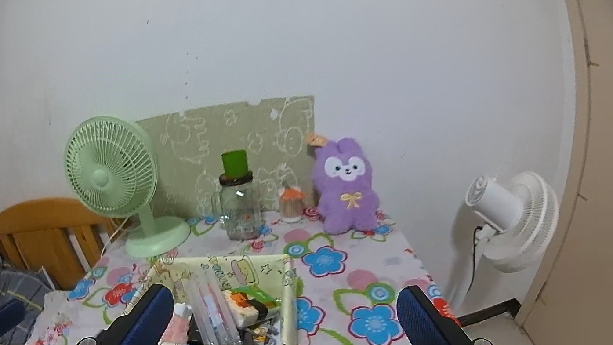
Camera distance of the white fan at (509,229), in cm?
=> 52.8 centimeters
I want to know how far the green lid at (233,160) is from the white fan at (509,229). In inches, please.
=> 27.9 inches
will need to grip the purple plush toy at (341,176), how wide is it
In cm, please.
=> 11.8 centimeters
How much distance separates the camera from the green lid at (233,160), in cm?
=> 52.5 centimeters
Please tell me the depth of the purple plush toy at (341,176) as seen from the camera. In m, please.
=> 0.567 meters
